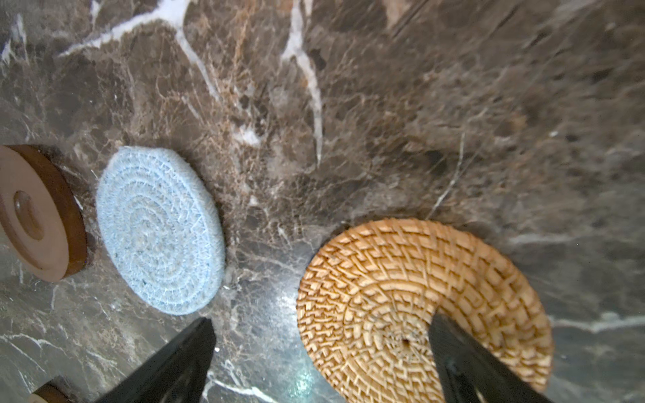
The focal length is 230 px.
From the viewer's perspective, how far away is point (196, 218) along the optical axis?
12.7 centimetres

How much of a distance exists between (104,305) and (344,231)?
0.757 ft

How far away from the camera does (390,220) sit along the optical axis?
0.308 feet

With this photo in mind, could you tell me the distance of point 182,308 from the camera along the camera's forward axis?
0.489 feet

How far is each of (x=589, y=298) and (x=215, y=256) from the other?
0.536 ft

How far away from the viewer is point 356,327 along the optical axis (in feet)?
0.358

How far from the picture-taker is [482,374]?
6.6cm

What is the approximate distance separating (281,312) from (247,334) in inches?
1.36

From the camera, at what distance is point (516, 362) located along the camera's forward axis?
0.290 ft

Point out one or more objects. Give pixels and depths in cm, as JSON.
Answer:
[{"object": "orange rattan coaster", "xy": [419, 296], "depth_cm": 9.6}]

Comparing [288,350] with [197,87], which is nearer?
[197,87]

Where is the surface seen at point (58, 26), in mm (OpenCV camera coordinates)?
(-161, -99, 138)

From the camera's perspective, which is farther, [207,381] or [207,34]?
[207,381]

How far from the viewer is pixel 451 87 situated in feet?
0.265

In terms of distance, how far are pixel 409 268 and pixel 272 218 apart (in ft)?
0.227

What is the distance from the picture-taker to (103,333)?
0.209m

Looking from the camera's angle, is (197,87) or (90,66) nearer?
(197,87)

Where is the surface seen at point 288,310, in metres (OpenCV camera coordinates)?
(-0.019, 0.059, 0.130)
